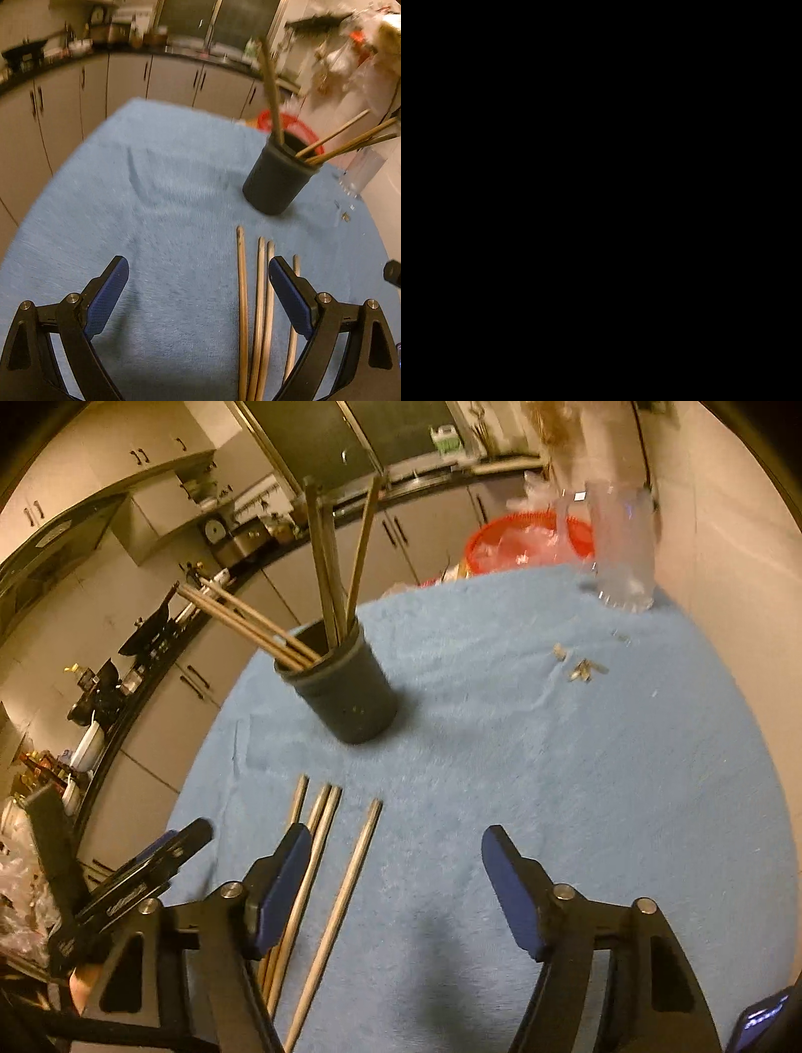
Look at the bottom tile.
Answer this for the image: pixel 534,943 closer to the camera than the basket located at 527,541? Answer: yes
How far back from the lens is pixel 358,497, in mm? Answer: 1345 millimetres
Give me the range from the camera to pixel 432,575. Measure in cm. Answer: 127.9 centimetres
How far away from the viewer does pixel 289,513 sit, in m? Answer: 1.326 metres
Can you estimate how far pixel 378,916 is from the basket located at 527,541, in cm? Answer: 69.6 centimetres
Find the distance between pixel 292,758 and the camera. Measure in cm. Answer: 31.9 centimetres
